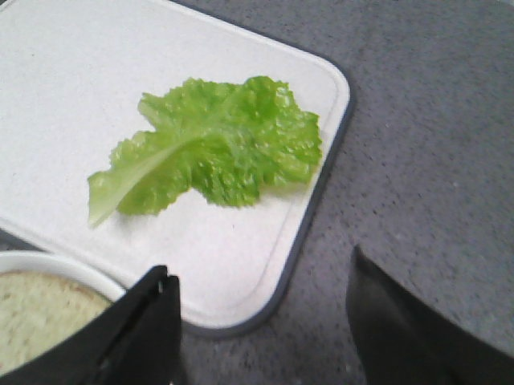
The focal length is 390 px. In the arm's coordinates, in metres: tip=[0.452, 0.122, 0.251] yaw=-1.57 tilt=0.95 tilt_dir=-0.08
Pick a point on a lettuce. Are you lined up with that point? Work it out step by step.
Lettuce: pixel (213, 153)
Going straight down, the gripper lands at: (241, 365)
Offset right in the image ≈ -0.022 m
Offset up in the image ≈ 0.128 m
Image right, in the arm's axes = (cos(yaw), sin(yaw)) = (cos(-1.57), sin(-1.57)) = (0.001, -1.000)
Image up, in the arm's axes = (-sin(yaw), cos(yaw)) = (1.000, 0.001)
Move = offset right × image right + offset up × image up = -0.022 × (0.001, -1.000) + 0.128 × (1.000, 0.001) = (0.128, 0.022) m
New position = tip + move = (0.452, 0.122) + (0.128, 0.022) = (0.580, 0.144) m
Length of the move = √(0.128² + 0.022²) = 0.130 m
Lined up (within 0.02 m)? 0.130 ≥ 0.02, so no
